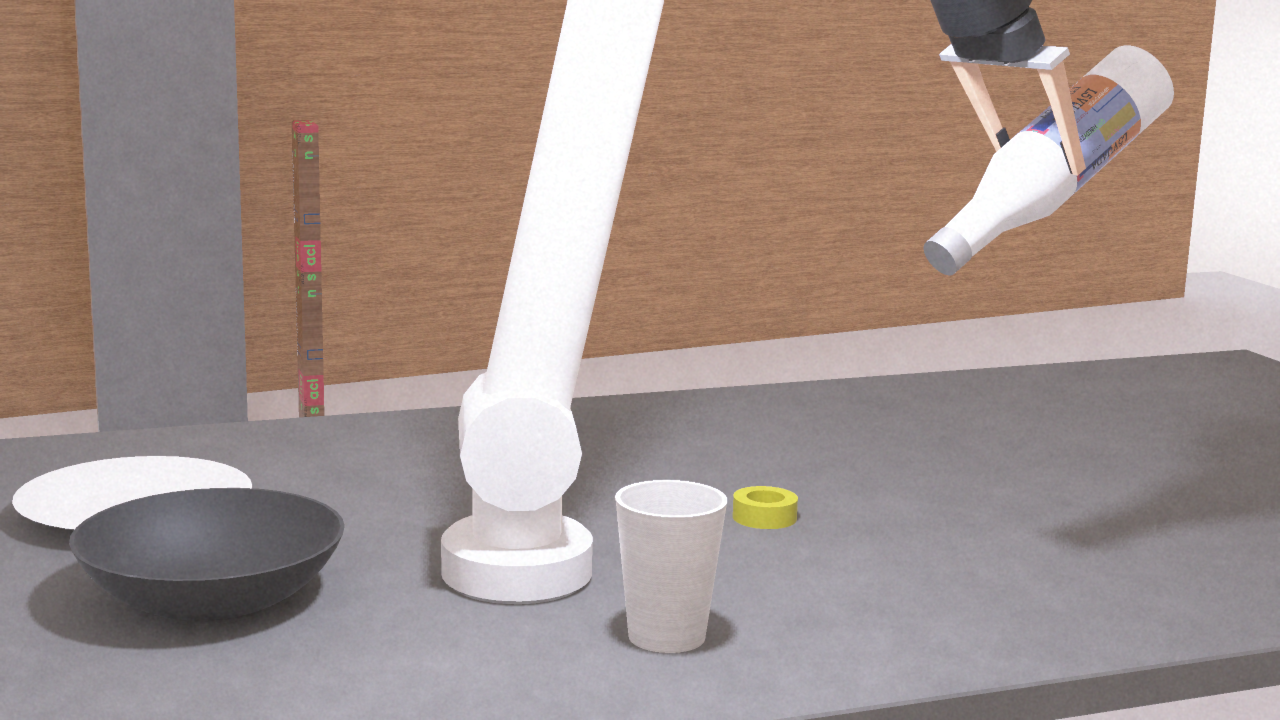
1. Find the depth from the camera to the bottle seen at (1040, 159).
1.21m
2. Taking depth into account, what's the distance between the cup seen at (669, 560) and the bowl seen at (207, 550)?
0.38m
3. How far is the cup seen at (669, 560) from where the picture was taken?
1.12m
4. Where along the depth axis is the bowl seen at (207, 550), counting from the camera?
1.28m
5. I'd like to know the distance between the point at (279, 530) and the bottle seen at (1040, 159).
0.62m
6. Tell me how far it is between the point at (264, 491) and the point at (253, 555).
0.05m
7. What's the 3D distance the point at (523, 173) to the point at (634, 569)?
4.17m
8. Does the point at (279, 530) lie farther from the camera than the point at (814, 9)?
no
